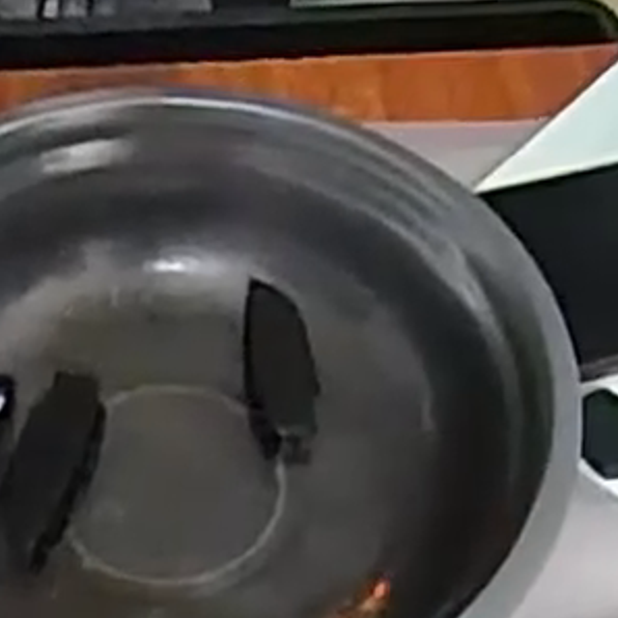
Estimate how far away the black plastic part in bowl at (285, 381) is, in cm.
43.8
